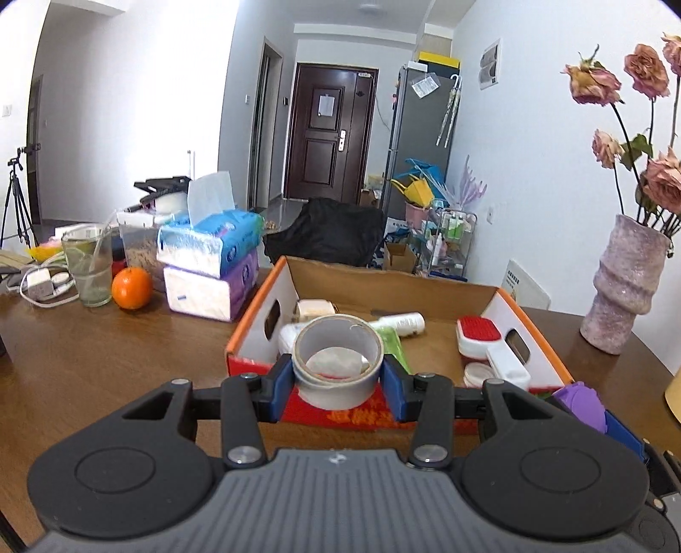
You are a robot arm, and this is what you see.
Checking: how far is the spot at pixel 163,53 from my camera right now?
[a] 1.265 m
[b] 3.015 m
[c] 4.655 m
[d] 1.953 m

[d]

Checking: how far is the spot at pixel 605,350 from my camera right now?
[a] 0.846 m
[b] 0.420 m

[b]

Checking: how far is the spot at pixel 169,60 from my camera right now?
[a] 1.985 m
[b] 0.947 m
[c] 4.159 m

[a]

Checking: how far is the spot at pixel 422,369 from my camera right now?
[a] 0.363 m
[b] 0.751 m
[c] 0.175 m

[a]

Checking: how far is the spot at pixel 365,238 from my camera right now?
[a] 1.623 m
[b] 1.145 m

[a]

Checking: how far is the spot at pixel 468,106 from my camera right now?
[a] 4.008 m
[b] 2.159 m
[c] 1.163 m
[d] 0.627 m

[b]

